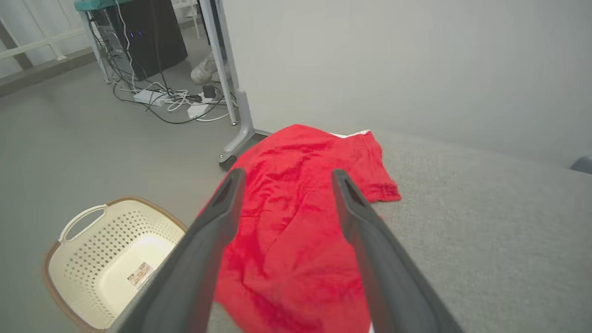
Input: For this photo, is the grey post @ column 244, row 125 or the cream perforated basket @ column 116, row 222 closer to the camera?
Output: cream perforated basket
